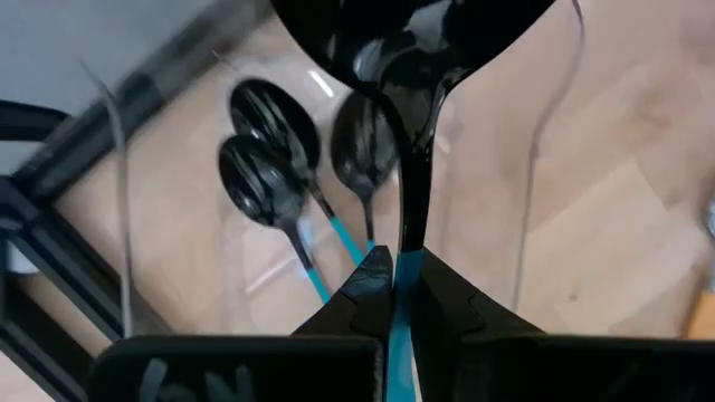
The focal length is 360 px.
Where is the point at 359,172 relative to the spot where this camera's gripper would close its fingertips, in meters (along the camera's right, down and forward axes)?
(-0.011, -0.037, 0.095)

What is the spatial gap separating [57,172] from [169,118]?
68 millimetres

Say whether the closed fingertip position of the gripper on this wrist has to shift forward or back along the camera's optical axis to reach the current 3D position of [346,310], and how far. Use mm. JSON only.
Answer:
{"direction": "back", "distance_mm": 43}

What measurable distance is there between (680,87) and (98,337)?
0.410 metres

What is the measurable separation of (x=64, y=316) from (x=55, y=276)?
41 millimetres

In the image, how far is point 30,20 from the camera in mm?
207

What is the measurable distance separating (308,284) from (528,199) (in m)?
0.154

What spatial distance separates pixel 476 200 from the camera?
233 mm

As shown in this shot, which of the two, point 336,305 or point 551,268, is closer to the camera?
point 336,305

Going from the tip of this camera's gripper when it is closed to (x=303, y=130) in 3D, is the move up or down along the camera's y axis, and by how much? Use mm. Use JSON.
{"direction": "up", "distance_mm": 60}

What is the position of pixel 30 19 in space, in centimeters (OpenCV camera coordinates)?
(-19.0, -10.7, 20.7)

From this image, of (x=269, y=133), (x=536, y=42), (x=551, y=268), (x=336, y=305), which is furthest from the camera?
(x=551, y=268)

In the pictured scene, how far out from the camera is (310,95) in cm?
21.9

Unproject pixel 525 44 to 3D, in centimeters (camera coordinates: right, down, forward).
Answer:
(10.0, -9.7, 21.8)

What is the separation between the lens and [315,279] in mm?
238

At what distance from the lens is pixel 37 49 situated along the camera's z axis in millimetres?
210

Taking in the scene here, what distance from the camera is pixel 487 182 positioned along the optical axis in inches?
9.10

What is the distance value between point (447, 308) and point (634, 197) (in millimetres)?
236

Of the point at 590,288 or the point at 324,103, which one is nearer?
the point at 324,103

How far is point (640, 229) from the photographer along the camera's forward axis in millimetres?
239

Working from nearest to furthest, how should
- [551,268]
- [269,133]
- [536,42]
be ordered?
1. [269,133]
2. [536,42]
3. [551,268]

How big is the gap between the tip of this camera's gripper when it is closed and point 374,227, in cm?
12.3

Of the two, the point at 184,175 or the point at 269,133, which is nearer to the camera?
the point at 269,133

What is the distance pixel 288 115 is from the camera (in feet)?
0.642

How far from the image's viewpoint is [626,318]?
0.820 feet

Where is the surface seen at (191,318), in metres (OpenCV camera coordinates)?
(-0.113, 0.077, 0.241)

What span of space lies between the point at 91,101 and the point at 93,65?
21 mm
